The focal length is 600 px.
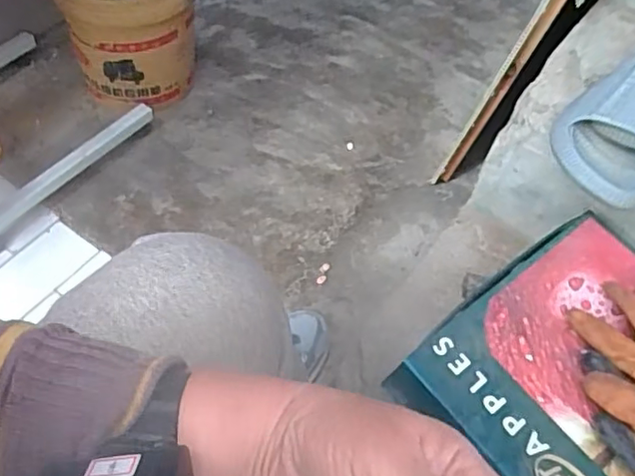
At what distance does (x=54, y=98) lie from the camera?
3.879 ft

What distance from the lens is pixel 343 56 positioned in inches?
50.81

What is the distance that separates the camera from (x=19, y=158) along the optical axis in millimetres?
1019

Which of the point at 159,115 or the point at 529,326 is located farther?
the point at 159,115

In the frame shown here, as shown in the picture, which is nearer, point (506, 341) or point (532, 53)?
point (506, 341)

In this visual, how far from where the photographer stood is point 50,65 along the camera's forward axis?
117.6cm

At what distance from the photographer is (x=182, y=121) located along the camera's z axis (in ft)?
3.748

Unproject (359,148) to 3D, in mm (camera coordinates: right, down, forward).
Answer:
(70, -164, 1132)

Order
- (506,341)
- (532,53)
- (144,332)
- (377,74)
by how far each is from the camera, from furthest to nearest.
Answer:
(377,74) > (532,53) > (506,341) > (144,332)

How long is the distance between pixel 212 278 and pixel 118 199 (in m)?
0.682

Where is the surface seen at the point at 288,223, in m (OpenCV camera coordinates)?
(-0.056, -0.024, 1.016)

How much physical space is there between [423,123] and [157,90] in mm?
510

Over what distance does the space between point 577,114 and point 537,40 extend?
25.9cm

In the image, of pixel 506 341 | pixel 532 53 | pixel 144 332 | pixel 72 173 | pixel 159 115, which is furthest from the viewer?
pixel 159 115

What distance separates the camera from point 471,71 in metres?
1.305

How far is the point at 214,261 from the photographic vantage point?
404 mm

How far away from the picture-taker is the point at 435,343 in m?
0.581

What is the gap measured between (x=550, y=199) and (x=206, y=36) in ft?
2.827

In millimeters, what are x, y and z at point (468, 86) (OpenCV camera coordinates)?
(295, -304, 1282)

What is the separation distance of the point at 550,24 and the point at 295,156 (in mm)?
457

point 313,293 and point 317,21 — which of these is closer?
point 313,293

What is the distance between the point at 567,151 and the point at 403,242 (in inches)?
15.58

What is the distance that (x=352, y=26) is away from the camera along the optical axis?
53.12 inches
